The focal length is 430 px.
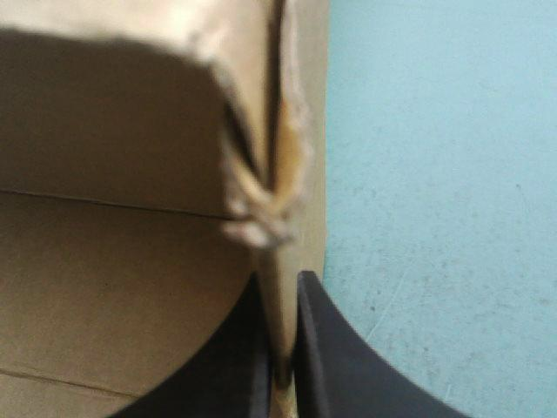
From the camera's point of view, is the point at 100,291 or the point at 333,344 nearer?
the point at 333,344

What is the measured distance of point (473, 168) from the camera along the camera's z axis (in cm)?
27.2

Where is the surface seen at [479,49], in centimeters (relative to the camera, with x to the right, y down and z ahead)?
(15.3, -10.5, 32.8)

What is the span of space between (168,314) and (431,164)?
0.181m

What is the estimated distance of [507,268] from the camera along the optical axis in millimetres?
236

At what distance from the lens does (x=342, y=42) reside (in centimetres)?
34.5

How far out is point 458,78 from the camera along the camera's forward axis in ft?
1.030

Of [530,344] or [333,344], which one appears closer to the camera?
[333,344]

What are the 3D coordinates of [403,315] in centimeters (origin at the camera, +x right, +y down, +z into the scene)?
(6.5, 6.6, 22.5)

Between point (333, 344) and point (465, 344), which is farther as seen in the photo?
point (465, 344)

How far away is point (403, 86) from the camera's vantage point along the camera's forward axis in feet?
1.028

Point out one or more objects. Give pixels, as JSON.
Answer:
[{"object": "short upright side wall", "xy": [301, 87]}]

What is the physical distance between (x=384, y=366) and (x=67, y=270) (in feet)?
0.640

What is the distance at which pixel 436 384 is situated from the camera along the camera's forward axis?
0.207 m

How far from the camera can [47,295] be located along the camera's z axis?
0.717 feet

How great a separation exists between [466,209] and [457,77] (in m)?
0.111

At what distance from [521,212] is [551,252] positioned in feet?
0.088

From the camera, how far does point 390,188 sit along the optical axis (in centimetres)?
26.6
